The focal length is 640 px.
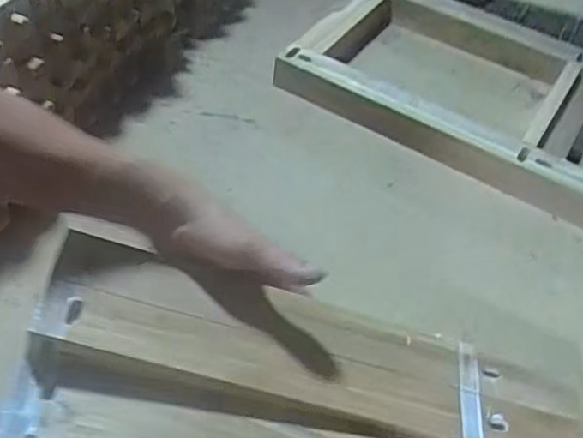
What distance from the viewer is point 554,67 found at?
903 mm

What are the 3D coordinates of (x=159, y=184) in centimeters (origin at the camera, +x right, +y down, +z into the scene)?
(-9.7, -2.5, 47.1)

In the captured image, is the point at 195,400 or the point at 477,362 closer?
the point at 195,400

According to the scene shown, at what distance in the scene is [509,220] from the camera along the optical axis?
73.0 centimetres

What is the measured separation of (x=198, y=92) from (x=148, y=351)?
1.624ft

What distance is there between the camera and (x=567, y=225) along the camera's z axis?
734 millimetres

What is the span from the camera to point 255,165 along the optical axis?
0.789 meters

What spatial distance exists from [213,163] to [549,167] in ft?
1.289

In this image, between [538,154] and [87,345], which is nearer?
[87,345]

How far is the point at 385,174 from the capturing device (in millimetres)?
759

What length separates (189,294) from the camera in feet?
1.586

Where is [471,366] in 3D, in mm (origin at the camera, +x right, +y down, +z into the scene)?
(149, 122, 533)

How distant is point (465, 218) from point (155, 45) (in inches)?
17.93

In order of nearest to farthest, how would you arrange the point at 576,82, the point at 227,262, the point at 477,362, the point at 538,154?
the point at 227,262, the point at 477,362, the point at 538,154, the point at 576,82

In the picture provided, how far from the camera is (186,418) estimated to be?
44.8 cm

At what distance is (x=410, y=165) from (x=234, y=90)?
264 mm

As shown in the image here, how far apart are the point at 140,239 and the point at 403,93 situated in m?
0.453

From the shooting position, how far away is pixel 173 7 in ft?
2.797

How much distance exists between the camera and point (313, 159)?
791 millimetres

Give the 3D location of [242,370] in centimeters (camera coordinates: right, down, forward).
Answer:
(-3.6, 11.1, 46.5)

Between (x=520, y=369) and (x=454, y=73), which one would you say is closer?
(x=520, y=369)

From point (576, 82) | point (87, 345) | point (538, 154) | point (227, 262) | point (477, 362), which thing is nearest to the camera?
point (87, 345)

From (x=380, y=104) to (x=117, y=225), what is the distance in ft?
1.422
